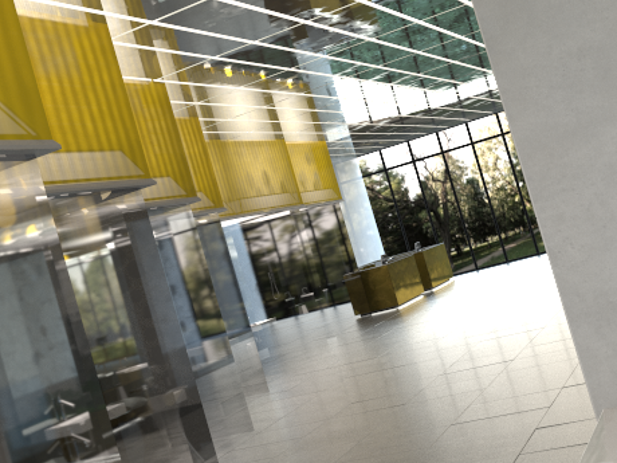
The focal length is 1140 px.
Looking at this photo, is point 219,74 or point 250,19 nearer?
point 250,19

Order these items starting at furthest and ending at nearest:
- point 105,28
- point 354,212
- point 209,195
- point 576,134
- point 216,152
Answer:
point 354,212, point 216,152, point 209,195, point 105,28, point 576,134

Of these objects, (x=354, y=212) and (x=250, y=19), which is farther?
(x=354, y=212)

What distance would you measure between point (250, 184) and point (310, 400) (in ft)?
34.4

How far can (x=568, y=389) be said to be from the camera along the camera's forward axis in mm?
15497

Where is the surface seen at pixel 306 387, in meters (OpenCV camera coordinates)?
(-0.09, 3.09, 23.09)

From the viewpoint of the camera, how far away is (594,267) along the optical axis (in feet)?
29.7

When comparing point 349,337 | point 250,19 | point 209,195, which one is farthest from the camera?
point 349,337

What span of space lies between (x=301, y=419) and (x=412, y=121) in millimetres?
23238

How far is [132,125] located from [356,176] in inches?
1408

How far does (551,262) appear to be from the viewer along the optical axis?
9125 millimetres

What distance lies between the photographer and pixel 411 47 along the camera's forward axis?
23570 mm

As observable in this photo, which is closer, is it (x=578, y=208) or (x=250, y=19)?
(x=578, y=208)

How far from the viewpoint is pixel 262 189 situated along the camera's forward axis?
3103 cm

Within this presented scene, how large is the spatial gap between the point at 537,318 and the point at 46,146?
58.3 ft

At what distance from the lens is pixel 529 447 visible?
12.6 meters

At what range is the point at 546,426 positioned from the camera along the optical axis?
530 inches

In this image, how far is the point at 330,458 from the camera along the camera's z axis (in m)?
14.7

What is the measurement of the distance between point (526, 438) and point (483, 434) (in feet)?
2.91

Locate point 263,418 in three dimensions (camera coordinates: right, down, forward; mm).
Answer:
(-809, 3242, 20083)

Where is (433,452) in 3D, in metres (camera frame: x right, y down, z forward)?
(1.36, 2.51, 13.45)

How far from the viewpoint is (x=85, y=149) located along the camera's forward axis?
12.5m

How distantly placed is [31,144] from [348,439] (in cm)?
858
